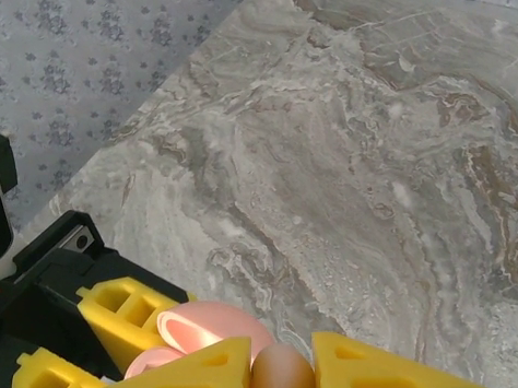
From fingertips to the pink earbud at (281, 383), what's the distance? It's 0.008 metres.
